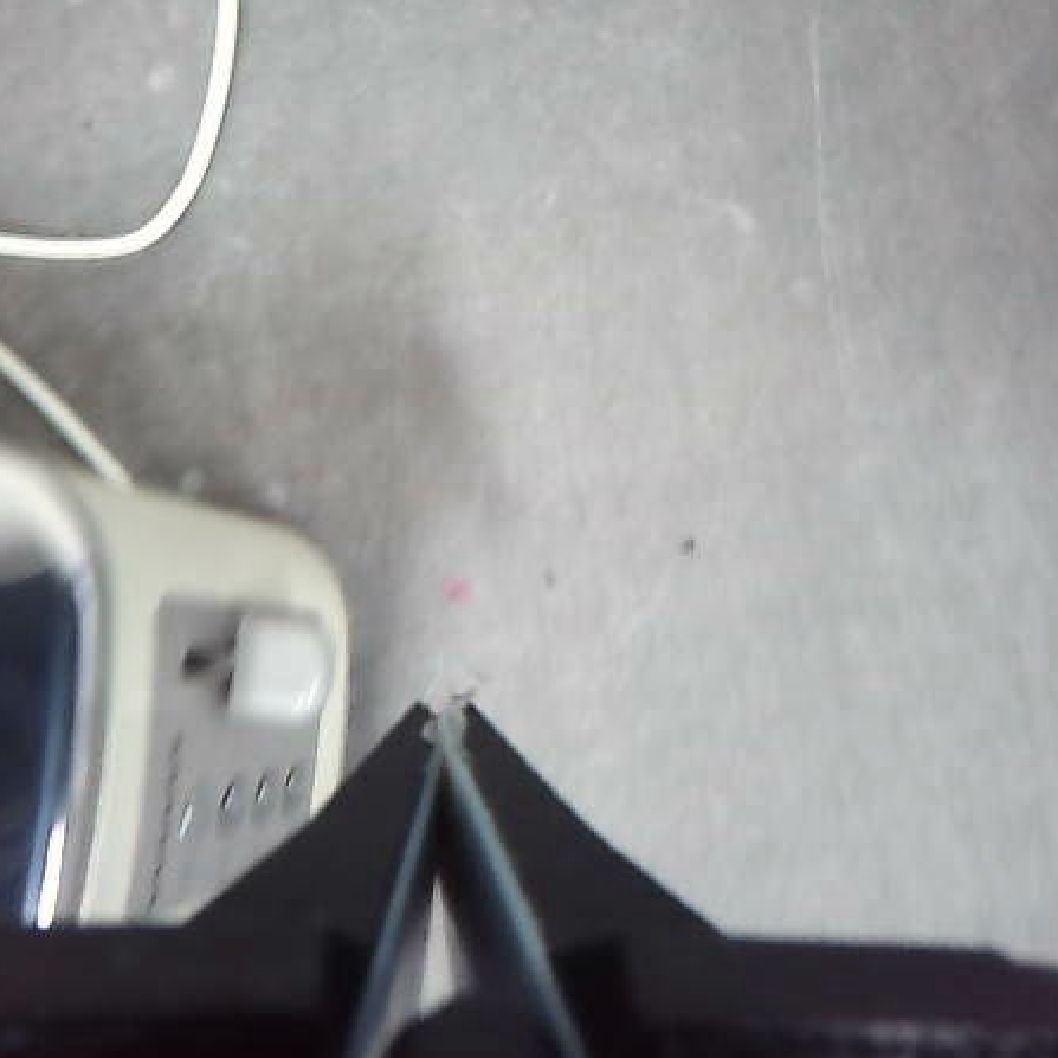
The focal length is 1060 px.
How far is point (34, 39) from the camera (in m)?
0.500
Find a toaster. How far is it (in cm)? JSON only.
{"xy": [15, 689], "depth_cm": 25.1}
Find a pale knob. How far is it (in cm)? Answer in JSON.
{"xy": [271, 666], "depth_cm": 30.1}
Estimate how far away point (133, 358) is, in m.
0.464
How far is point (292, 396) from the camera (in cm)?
44.2
